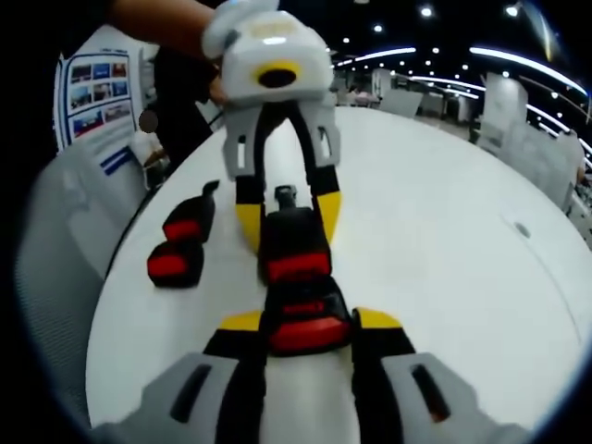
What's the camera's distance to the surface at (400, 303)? About 12.7 cm
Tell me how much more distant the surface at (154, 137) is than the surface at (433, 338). About 111.7 cm
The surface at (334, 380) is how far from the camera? About 9.0 cm
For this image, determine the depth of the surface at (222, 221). About 21.9 cm
